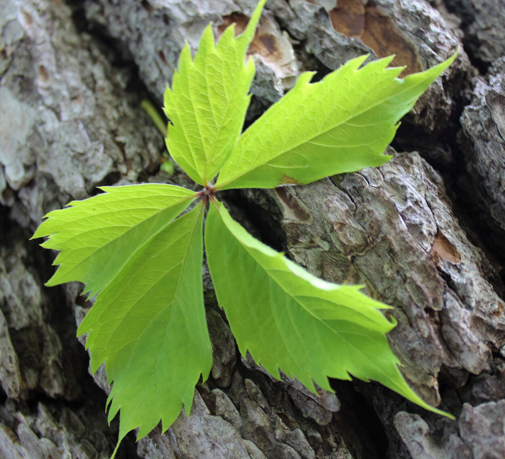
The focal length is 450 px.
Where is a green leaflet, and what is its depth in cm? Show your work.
Pixel: (298, 314)
Opposite edges: (205, 243), (445, 415)
Size in pixels = √((445 − 205)² + (415 − 243)²) = 295 px
Actual size ≈ 8.2 cm
Depth = focal length × actual size ÷ size in pixels = 450 × 8.2 ÷ 295 = 12.5 cm
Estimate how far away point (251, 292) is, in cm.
12.9
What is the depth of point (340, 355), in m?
0.119
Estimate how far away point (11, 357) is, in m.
0.163
